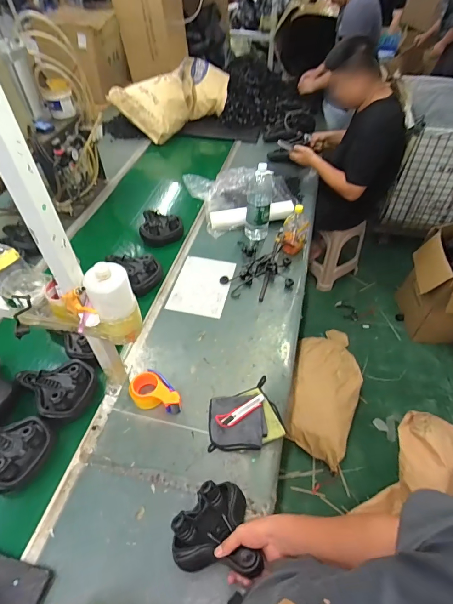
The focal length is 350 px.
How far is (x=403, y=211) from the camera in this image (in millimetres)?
2488

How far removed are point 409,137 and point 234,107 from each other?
3.660 feet

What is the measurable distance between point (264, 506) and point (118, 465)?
39.2 centimetres

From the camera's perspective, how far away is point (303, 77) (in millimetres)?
2357

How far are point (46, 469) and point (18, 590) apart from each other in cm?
25.9

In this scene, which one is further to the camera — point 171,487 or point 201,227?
point 201,227

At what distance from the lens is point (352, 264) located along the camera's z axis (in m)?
2.35

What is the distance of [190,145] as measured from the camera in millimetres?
2381

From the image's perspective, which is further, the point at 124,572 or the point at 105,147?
the point at 105,147

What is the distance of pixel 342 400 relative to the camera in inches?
64.33

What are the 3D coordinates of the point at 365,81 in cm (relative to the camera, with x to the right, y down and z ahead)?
(63.0, -99.9, 158.9)

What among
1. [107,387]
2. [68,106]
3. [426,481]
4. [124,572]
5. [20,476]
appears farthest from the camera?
[68,106]

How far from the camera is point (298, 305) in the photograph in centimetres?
128.8

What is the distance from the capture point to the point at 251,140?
2230 millimetres

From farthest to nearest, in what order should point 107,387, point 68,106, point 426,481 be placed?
point 68,106
point 426,481
point 107,387

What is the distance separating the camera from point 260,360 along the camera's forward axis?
1.14 meters

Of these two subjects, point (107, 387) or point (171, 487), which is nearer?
point (171, 487)

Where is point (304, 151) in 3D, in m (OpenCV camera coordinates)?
(0.398, -0.765, 1.780)

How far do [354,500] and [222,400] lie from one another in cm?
93.8

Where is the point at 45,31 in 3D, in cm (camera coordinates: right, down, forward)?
(-68.0, -101.9, 131.8)

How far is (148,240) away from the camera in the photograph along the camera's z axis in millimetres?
1533

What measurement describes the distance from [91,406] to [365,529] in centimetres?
80.4

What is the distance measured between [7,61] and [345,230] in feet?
5.82
